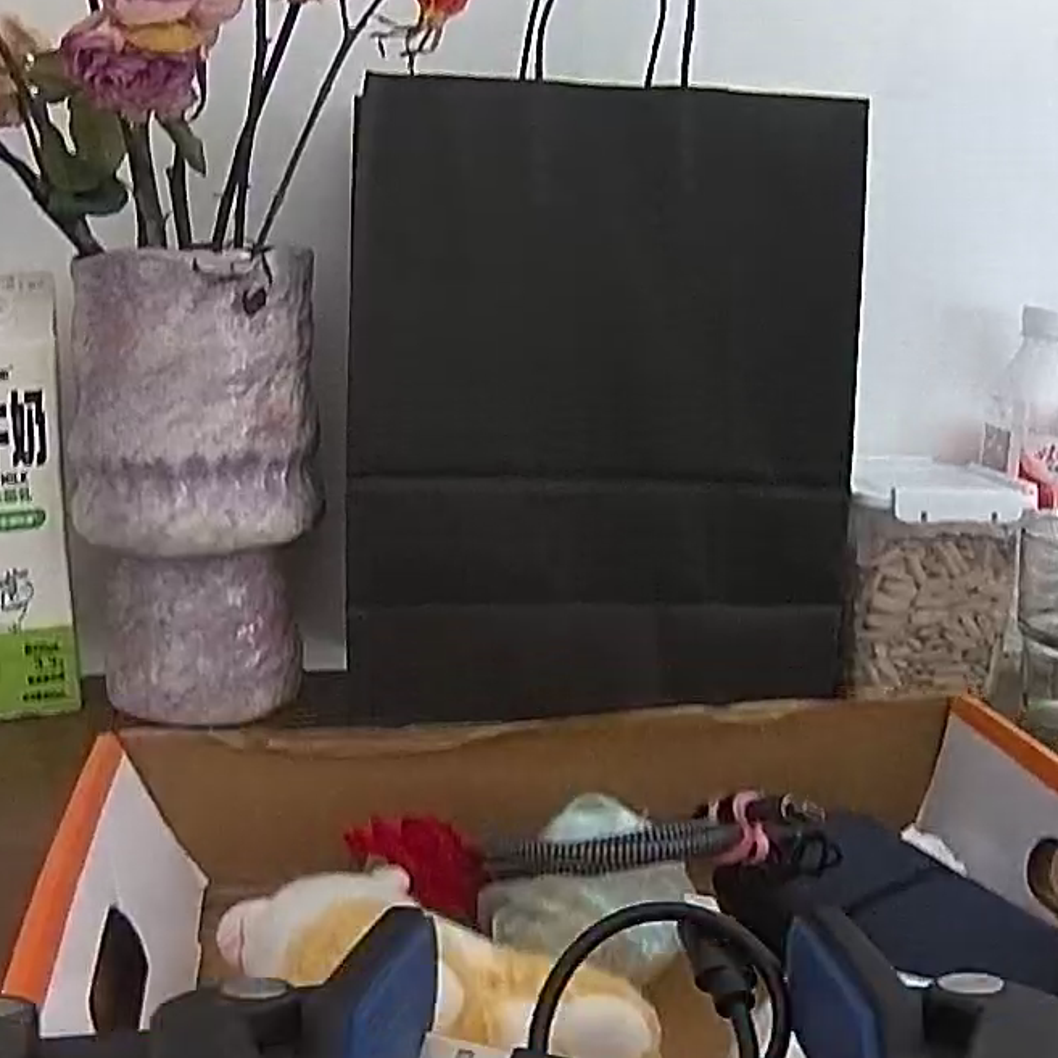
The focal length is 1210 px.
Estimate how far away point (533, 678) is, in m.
0.621
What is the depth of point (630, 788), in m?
0.458
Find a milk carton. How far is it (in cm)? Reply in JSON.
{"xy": [2, 509], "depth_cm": 56.8}
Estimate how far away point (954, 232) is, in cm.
70.4
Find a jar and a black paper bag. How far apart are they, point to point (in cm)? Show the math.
Jar: at (923, 585), depth ≈ 65.0 cm
Black paper bag: at (601, 398), depth ≈ 59.3 cm
Offset in the image plane ≈ 19.9 cm
Depth offset = 65.0 - 59.3 = 5.7 cm
Straight-line distance = √(offset in the image plane² + depth offset²) = √(19.9² + 5.7²) = 20.7 cm
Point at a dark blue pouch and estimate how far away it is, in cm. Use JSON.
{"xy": [923, 891], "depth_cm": 39.9}
